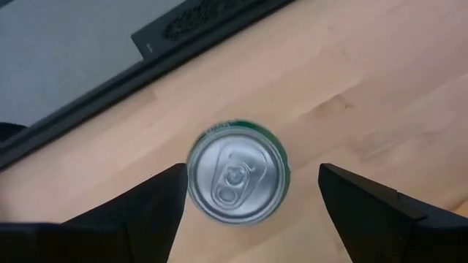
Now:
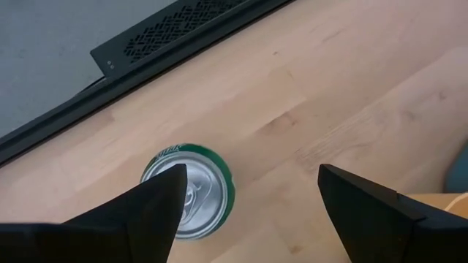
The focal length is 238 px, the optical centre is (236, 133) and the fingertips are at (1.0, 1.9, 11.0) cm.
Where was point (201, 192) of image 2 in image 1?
[255, 173]
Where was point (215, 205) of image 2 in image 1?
[269, 189]
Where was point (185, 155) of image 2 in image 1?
[238, 132]
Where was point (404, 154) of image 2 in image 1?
out of view
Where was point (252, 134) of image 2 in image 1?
[301, 117]
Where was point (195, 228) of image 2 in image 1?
[248, 212]
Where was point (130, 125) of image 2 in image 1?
[172, 104]
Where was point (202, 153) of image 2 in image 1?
[258, 130]
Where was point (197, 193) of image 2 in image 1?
[251, 175]
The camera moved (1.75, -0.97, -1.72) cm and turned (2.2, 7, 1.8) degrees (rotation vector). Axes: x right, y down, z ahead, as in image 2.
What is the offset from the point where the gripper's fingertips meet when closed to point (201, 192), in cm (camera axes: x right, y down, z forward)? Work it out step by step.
Match in image 1: (255, 173)
Lens distortion: small
With the camera's turn undone = (255, 173) rotated by (-2.2, -7, -1.8) degrees = (227, 182)
Disparity in x = 227 - 201 = 26 px
Pixels from centre = 227 - 236 = -9 px
Depth = (focal length * move right - pixels from centre * move ahead) / disparity = (238 * 1.75 - (-9) * (-1.72)) / 26 = (416.5 - 15.48) / 26 = 401.02 / 26 = 15.4 cm
Right of the camera = (x - centre x) * depth / focal length = (201 - 236) * 15.4 / 238 = -2.3 cm
Down from the camera = (y - centre y) * depth / focal length = (192 - 133) * 15.4 / 238 = 3.8 cm
Offset = (right, down, depth) - fingertips = (-2.3, 3.8, 15.4) - (1.0, 1.9, 11.0) = (-3.3, 1.9, 4.4) cm
Would closing now pinch that exact spot? no
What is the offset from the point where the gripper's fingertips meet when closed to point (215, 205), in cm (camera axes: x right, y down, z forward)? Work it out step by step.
Match in image 1: (269, 189)
Lens distortion: small
With the camera's turn undone = (269, 189) rotated by (-2.2, -7, -1.8) degrees = (242, 198)
Disparity in x = 242 - 215 = 27 px
Pixels from centre = 242 - 236 = 6 px
Depth = (focal length * move right - pixels from centre * move ahead) / disparity = (238 * 1.75 - 6 * (-1.72)) / 27 = (416.5 - (-10.32)) / 27 = 426.82 / 27 = 15.8 cm
Right of the camera = (x - centre x) * depth / focal length = (215 - 236) * 15.8 / 238 = -1.4 cm
Down from the camera = (y - centre y) * depth / focal length = (205 - 133) * 15.8 / 238 = 4.8 cm
Offset = (right, down, depth) - fingertips = (-1.4, 4.8, 15.8) - (1.0, 1.9, 11.0) = (-2.4, 2.9, 4.8) cm
Would closing now pinch that exact spot? no
